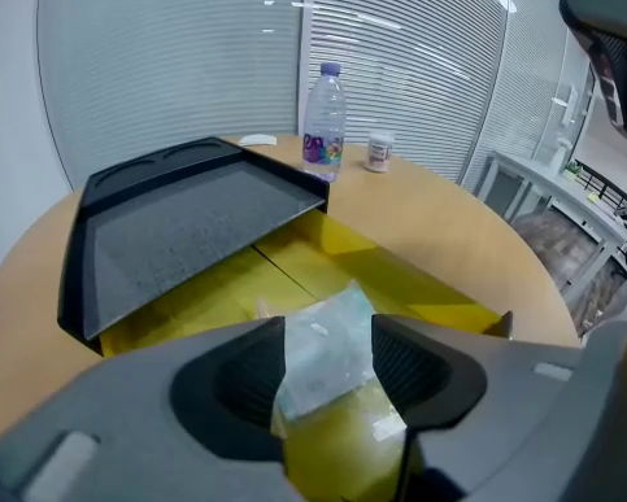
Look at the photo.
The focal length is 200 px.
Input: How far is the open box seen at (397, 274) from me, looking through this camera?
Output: It's 6.2 inches away.
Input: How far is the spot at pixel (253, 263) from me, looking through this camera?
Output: It's 7.4 inches away.
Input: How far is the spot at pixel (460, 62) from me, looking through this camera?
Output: It's 21.0 inches away.
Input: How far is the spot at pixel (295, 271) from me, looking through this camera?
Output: It's 7.4 inches away.
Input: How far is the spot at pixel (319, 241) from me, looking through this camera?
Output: It's 8.1 inches away.
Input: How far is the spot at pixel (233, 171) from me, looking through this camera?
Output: It's 8.4 inches away.
